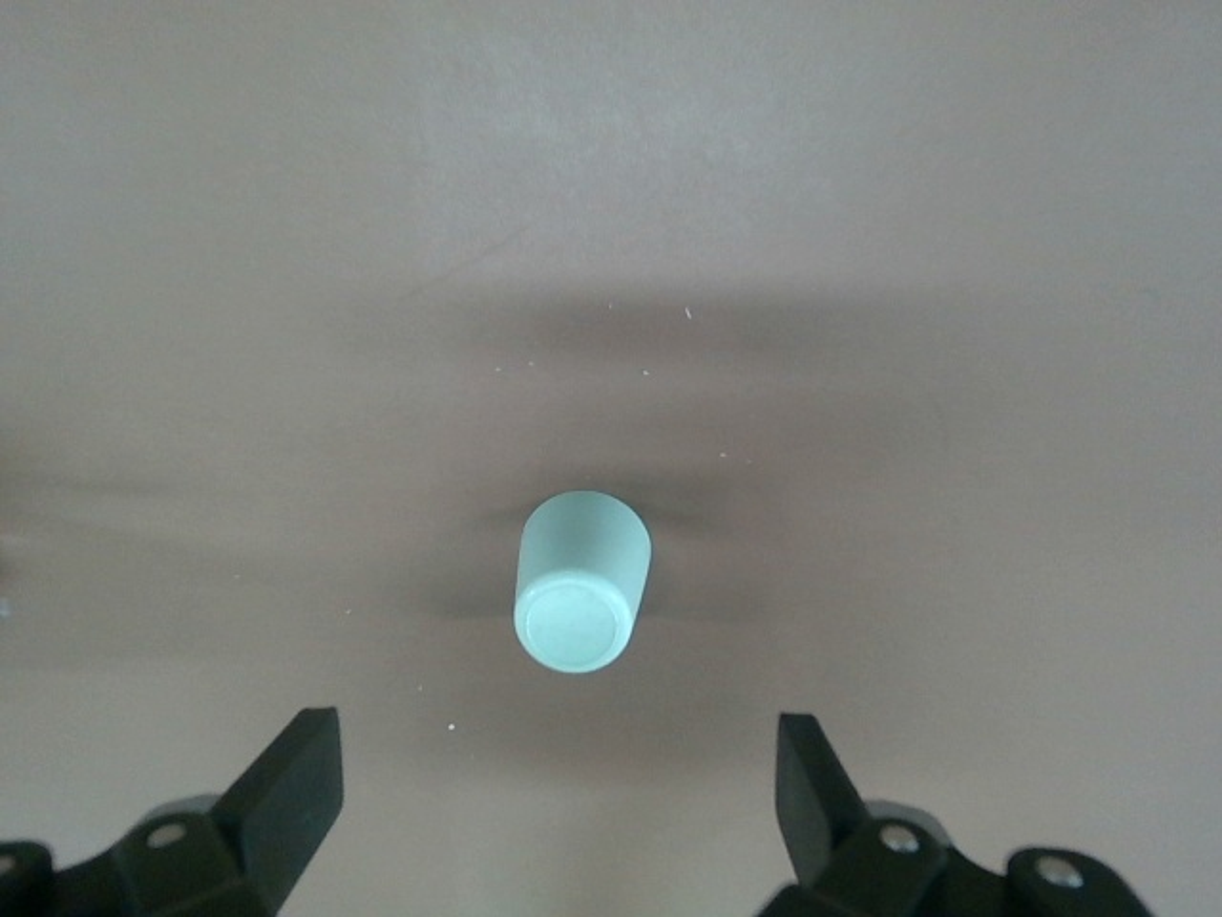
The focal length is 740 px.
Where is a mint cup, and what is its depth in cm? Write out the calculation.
Pixel: (583, 562)
Endpoints: (517, 574), (642, 588)
Size in the image = √((642 - 517)² + (588 - 574)²) = 126 px
Actual size ≈ 6.5 cm
Distance from the camera = focal length · actual size / size in the image = 740 · 6.5 / 126 = 38.2 cm
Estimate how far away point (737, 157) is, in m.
0.36
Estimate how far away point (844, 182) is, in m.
0.36
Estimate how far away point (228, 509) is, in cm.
42.8
